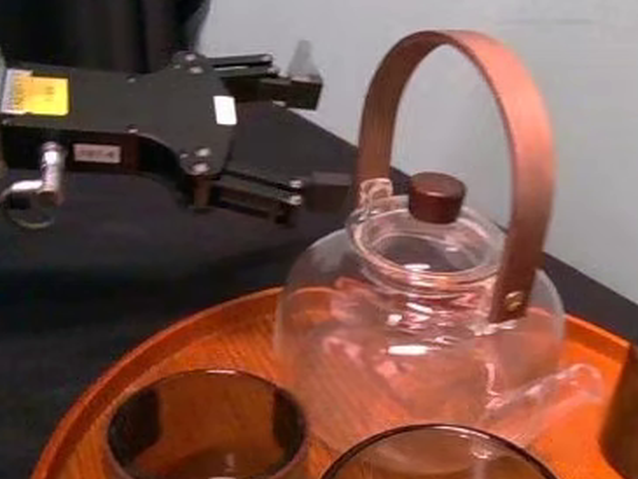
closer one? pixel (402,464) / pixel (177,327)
pixel (402,464)

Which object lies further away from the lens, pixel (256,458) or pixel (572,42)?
pixel (572,42)

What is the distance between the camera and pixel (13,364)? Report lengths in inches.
15.2

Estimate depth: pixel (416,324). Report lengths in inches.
11.4

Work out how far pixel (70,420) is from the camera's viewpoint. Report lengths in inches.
12.6

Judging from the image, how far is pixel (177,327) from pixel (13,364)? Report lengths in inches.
3.4

